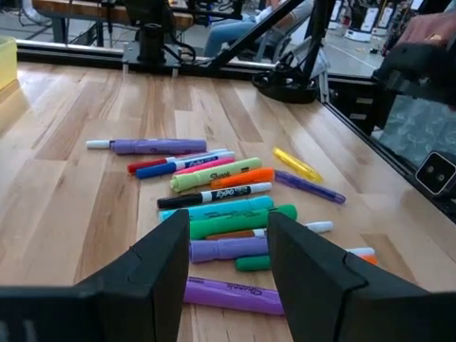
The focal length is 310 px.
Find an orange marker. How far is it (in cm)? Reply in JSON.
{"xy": [259, 175], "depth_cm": 38.1}
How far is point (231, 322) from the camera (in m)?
0.227
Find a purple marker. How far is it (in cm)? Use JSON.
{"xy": [207, 293], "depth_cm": 22.9}
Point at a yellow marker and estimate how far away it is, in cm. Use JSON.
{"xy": [295, 164], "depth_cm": 41.5}
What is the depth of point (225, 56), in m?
0.716
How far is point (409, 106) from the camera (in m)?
2.706
